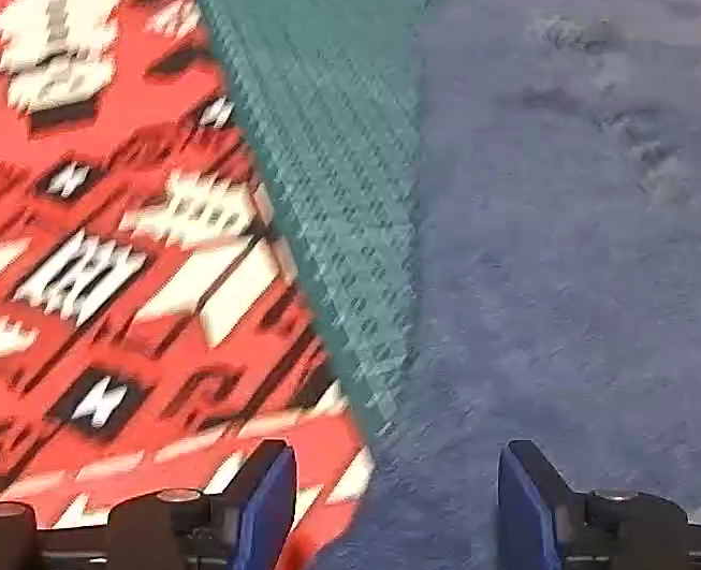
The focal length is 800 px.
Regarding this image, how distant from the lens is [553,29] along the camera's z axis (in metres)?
0.318

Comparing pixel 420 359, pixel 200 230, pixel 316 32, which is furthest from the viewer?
pixel 316 32

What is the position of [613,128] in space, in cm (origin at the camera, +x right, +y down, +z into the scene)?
(9.8, -5.9, 28.6)

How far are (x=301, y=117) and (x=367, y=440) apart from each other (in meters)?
0.150

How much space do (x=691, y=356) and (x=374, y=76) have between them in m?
0.184

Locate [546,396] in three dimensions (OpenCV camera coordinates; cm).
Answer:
(5.4, 3.1, 21.4)

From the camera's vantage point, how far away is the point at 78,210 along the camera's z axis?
0.929ft

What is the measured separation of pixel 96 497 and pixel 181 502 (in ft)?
0.373

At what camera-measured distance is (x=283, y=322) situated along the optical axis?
0.812ft

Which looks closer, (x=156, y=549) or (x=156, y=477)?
(x=156, y=549)

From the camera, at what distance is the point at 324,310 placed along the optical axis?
0.249 metres

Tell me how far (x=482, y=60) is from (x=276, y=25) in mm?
114

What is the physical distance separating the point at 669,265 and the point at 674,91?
0.094 metres

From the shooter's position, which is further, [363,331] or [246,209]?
[246,209]

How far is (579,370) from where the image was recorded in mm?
221

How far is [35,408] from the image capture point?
0.739 feet

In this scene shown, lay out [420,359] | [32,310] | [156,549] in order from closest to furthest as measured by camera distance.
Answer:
1. [156,549]
2. [420,359]
3. [32,310]

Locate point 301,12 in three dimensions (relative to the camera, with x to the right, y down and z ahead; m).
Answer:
(-0.025, -0.134, 0.379)

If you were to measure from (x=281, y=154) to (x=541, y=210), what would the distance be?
0.334ft

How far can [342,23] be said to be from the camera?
1.217 ft

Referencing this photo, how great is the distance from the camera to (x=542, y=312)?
0.234 metres

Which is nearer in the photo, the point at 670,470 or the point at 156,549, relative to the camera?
the point at 156,549

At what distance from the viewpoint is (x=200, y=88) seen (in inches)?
13.23
